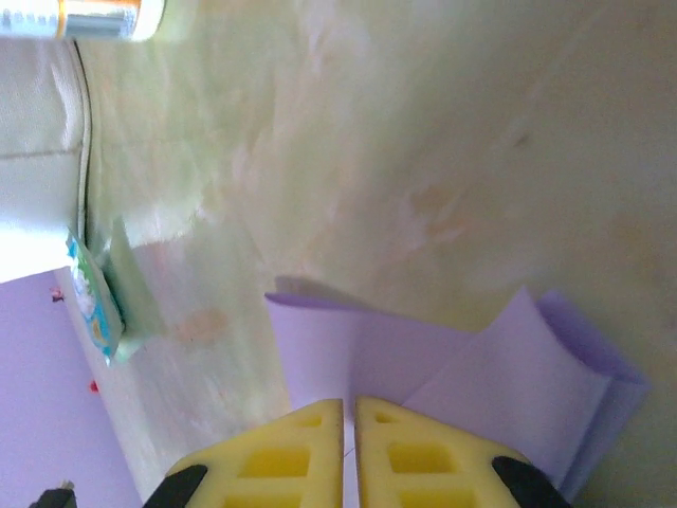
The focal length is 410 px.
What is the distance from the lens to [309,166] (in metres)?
0.086

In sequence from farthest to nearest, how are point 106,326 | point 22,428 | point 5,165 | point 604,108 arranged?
1. point 22,428
2. point 106,326
3. point 5,165
4. point 604,108

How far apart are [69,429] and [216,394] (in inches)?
26.28

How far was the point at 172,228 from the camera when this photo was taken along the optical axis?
0.160 m

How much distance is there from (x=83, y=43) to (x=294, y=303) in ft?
0.542

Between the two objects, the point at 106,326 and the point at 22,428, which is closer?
the point at 106,326

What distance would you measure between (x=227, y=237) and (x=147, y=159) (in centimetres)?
6.3

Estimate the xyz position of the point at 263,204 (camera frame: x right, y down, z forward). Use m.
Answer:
(-0.019, -0.013, 0.103)

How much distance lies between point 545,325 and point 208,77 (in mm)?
97

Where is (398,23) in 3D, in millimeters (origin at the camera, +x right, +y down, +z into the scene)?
(8, -34, 60)

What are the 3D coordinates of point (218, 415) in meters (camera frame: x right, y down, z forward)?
(-0.056, 0.073, 0.186)

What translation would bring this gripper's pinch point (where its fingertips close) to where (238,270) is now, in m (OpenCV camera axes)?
(-0.033, -0.032, 0.033)

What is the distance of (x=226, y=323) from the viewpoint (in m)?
0.146

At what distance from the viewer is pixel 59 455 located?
654 millimetres

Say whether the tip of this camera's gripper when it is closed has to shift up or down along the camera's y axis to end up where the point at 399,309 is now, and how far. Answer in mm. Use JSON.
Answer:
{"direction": "up", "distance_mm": 26}

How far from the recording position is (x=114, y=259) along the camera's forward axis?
0.260 meters

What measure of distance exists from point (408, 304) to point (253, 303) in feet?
0.206

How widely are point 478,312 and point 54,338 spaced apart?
0.822 m

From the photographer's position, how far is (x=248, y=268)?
0.120 meters

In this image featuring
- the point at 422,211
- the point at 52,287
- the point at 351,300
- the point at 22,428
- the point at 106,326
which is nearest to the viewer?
the point at 422,211

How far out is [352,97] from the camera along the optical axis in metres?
0.071

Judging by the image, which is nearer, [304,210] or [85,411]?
[304,210]

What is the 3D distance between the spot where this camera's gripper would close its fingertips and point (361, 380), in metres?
0.008

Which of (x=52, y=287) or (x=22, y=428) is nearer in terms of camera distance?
(x=22, y=428)

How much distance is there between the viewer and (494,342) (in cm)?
6.4

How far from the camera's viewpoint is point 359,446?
70 mm

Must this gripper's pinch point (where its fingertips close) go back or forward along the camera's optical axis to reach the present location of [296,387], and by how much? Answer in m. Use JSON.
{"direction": "forward", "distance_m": 0.025}
